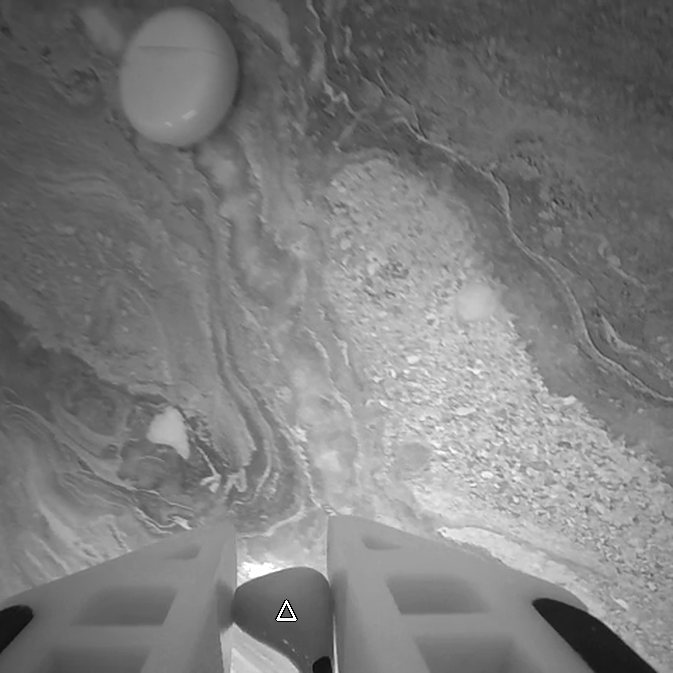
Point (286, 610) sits 1.0 centimetres from the gripper's fingertips.
